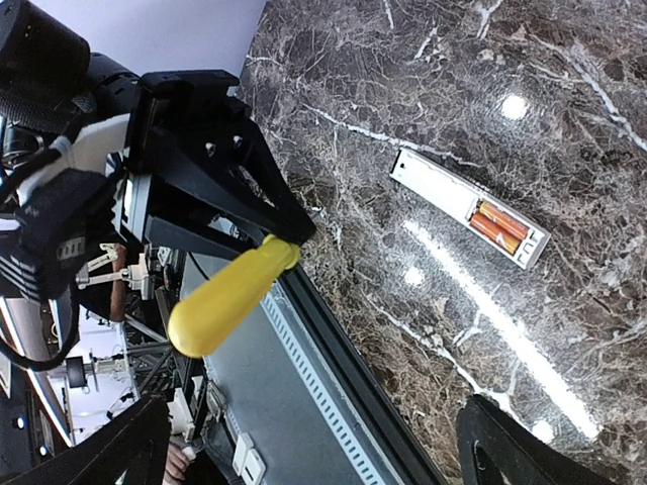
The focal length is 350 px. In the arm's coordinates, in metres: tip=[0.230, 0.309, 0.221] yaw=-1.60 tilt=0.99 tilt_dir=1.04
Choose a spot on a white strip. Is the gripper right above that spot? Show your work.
White strip: at (524, 349)
Spot straight below the gripper: (539, 306)
Offset right in the picture ≈ -0.010 m
Offset up in the picture ≈ -0.035 m
Picture right, in the arm's axes = (cos(yaw), sin(yaw)) = (cos(-1.60), sin(-1.60)) = (-0.029, -1.000)
Picture up, in the arm's axes = (-sin(yaw), cos(yaw)) = (1.000, -0.029)
Move = offset right * picture right + offset up * picture up = -0.010 * (-0.029, -1.000) + (-0.035) * (1.000, -0.029) = (-0.035, 0.011) m
New position = tip + move = (0.230, 0.309) + (-0.035, 0.011) = (0.195, 0.320) m
Length of the move = sqrt((-0.035)^2 + 0.011^2) = 0.037 m
Lined up (within 0.02 m)? 0.037 >= 0.02, so no
